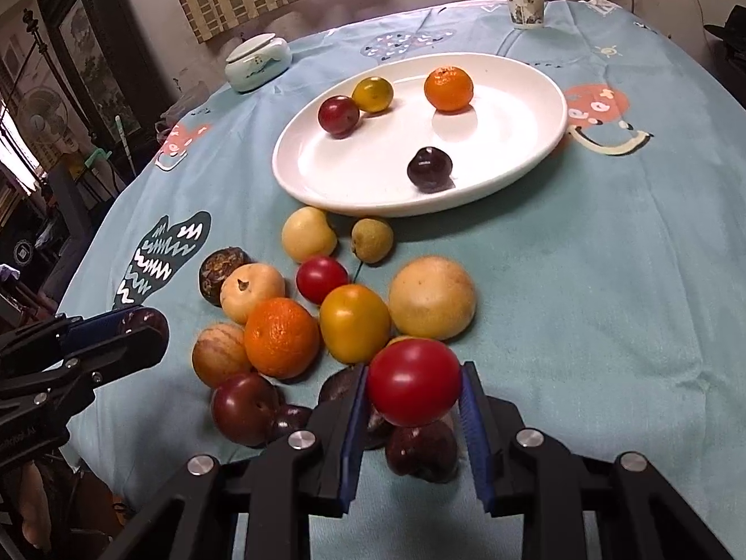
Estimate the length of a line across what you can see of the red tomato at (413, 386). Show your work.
Physical size: about 3.0 cm
Edge pixels: (408, 427), (419, 337)
Size in pixels = sqrt((419 - 408)^2 + (427 - 337)^2) = 91 px
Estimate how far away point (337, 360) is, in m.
0.173
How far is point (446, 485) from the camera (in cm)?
13.8
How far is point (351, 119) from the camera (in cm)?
30.1
